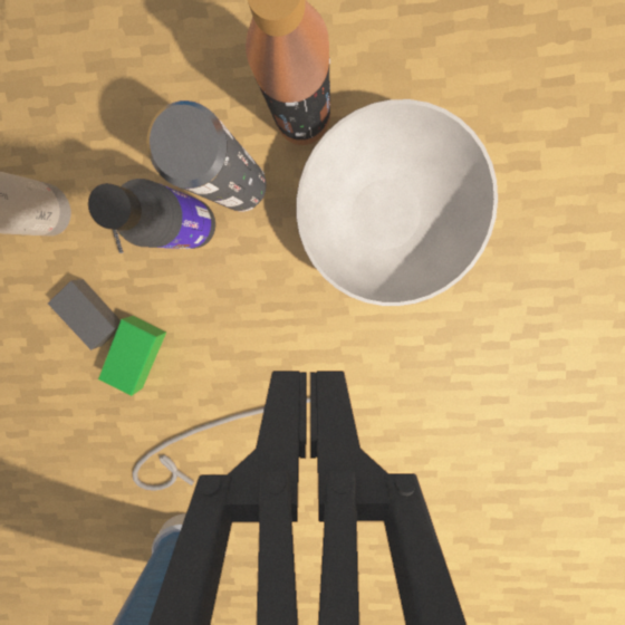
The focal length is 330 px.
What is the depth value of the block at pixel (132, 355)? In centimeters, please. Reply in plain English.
I'd estimate 35.6 centimetres.
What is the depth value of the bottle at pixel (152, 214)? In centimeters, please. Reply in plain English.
I'd estimate 24.4 centimetres.
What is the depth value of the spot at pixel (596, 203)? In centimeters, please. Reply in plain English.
I'd estimate 32.3 centimetres.
